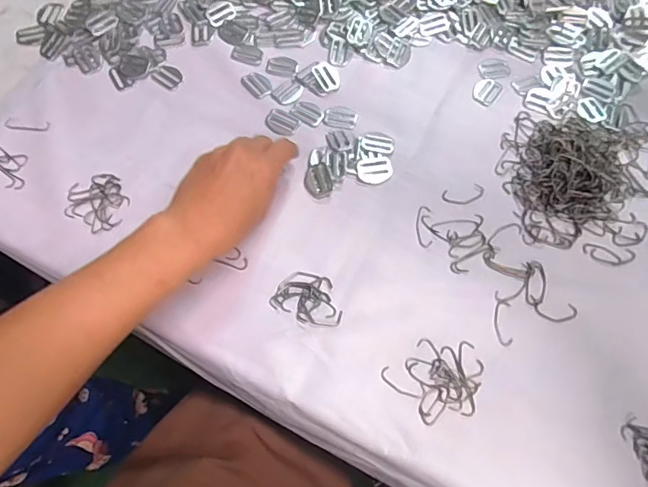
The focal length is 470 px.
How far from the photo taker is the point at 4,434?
0.26m

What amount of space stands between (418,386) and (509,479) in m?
0.09

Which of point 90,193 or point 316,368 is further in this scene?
point 90,193

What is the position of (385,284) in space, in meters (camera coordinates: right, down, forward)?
(0.052, 0.035, 0.402)

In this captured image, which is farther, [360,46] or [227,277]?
[360,46]

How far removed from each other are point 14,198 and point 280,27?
12.40 inches

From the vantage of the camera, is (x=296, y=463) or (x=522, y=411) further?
(x=296, y=463)

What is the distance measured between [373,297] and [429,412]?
9.9cm

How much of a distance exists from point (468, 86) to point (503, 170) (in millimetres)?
103

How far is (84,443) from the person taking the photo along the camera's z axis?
2.306ft

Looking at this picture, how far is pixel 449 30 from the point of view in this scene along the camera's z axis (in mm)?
514

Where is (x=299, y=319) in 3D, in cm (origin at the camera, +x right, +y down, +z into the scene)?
(-2.0, 6.2, 38.8)

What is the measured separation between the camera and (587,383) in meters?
0.37

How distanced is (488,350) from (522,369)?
30mm

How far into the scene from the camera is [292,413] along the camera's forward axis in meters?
0.37

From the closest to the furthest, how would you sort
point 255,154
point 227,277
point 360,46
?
1. point 255,154
2. point 227,277
3. point 360,46

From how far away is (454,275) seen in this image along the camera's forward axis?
16.01 inches

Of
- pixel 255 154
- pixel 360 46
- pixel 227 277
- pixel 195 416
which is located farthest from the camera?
pixel 360 46

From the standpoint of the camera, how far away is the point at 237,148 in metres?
0.35

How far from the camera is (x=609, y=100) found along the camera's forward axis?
18.88 inches

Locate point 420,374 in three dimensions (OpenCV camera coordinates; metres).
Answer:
(0.076, 0.104, 0.373)

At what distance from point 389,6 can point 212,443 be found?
0.48m

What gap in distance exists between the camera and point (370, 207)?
43.2 centimetres
